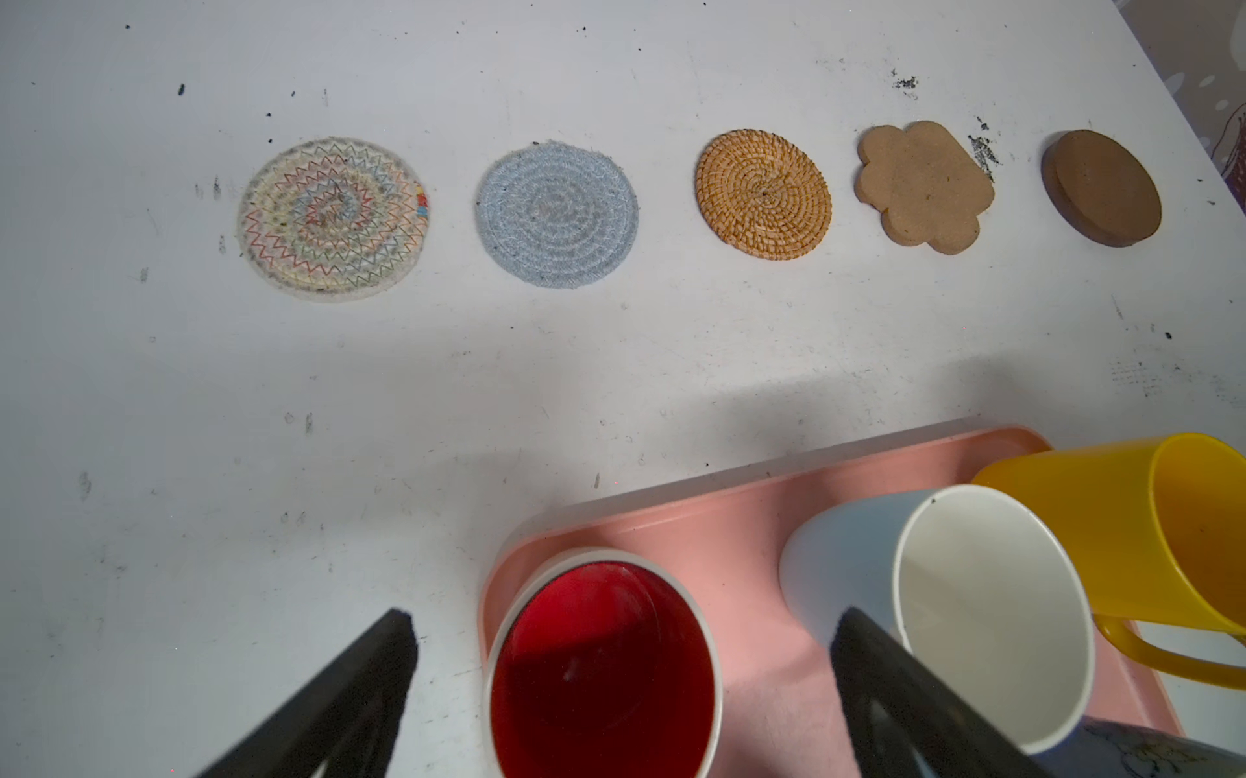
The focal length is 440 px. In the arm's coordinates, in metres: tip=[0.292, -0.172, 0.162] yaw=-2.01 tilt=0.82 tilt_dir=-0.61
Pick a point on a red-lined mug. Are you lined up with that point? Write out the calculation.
Red-lined mug: at (599, 672)
Going straight down, the gripper lands at: (571, 578)
Error right in the picture ≈ 0.016 m
Error up in the picture ≈ -0.041 m
Picture right, in the arm's axes = (cos(yaw), sin(yaw)) = (cos(-2.01), sin(-2.01)) = (-0.425, -0.905)
Picture up, in the arm's axes = (-sin(yaw), cos(yaw)) = (0.905, -0.425)
Move = error right * picture right + error up * picture up = 0.016 * (-0.425, -0.905) + (-0.041) * (0.905, -0.425) = (-0.044, 0.003) m
Goal = tip + move = (0.292, -0.172) + (-0.044, 0.003) = (0.248, -0.169) m
Distance to move = sqrt((-0.044)^2 + 0.003^2) = 0.044 m
Lined up (within 0.02 m)? 0.044 >= 0.02, so no
